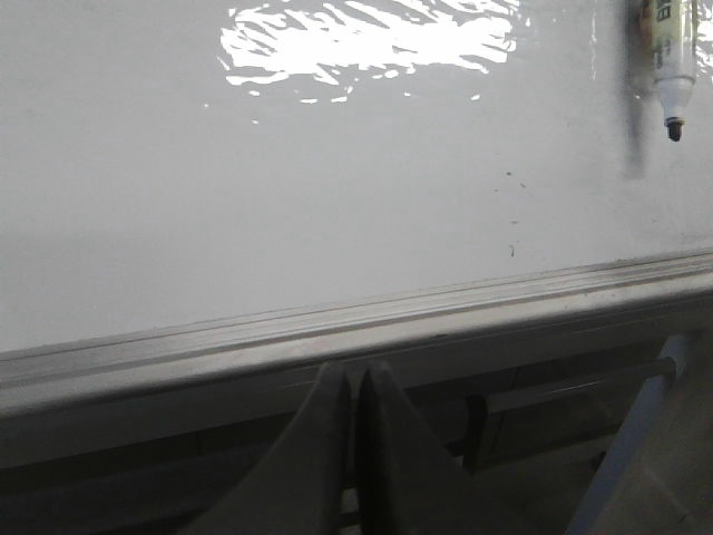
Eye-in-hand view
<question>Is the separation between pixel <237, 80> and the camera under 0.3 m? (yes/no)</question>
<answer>Yes</answer>
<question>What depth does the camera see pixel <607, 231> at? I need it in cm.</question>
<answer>22.9 cm</answer>
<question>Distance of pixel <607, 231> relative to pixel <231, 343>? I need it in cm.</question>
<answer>15.7 cm</answer>
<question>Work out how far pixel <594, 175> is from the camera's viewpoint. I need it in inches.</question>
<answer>9.1 in</answer>
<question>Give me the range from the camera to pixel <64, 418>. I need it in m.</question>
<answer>0.165 m</answer>
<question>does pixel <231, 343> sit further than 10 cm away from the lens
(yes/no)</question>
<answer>Yes</answer>
